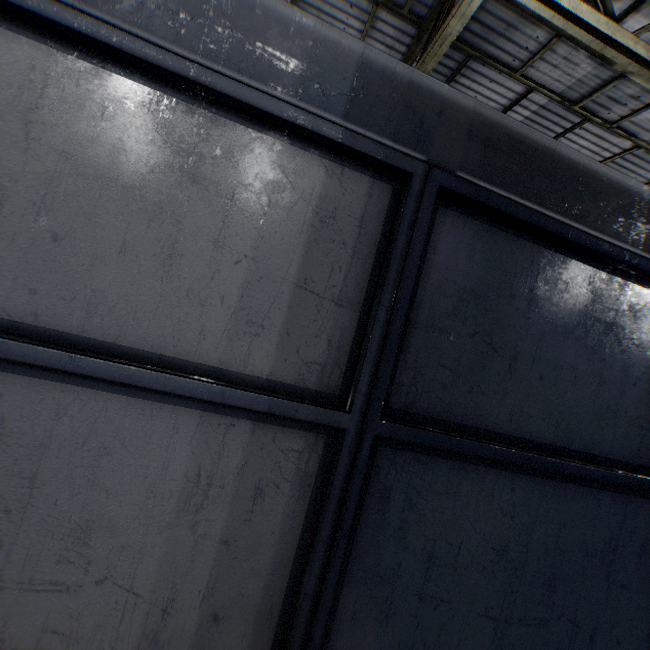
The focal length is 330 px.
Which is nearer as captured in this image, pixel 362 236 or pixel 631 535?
pixel 362 236

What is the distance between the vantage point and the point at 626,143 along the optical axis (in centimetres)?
702

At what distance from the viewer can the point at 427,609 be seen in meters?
1.40

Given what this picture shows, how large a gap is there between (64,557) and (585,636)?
233cm

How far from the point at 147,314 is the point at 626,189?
2.18 meters

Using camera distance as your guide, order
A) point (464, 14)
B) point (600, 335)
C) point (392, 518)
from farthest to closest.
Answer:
point (464, 14) → point (600, 335) → point (392, 518)

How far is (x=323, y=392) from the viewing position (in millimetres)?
1278

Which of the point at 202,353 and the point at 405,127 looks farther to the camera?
the point at 405,127

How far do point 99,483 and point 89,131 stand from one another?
1168 millimetres

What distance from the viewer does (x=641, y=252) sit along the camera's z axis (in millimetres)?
1584

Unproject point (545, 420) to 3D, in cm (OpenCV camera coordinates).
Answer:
(103, 45, 153)

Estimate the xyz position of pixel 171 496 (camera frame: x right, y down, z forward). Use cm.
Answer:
(-54, 60, 115)

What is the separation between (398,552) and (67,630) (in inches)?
46.9

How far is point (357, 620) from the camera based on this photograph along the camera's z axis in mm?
1325

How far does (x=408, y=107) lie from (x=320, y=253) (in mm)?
675

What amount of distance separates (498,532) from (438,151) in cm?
168

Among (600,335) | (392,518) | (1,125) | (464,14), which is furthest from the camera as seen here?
(464,14)

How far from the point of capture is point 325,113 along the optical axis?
1.21 m

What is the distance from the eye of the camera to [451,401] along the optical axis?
1413 millimetres

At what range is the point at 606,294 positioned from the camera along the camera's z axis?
1.61 meters

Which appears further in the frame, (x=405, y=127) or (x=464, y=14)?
(x=464, y=14)

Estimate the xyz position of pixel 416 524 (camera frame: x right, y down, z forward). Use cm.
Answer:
(39, 84, 138)

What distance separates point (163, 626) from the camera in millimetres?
1154
